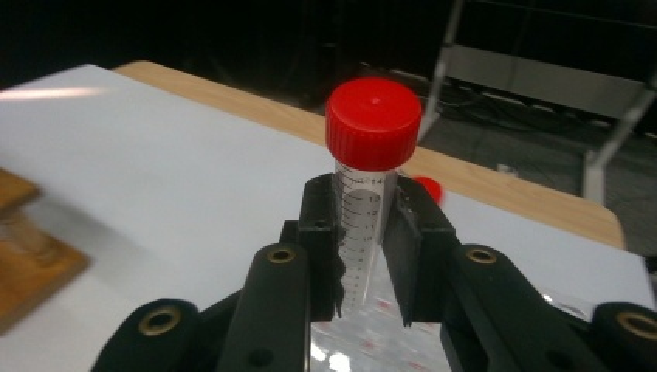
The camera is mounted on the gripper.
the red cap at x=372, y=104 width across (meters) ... 0.016
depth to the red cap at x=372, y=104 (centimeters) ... 6.1
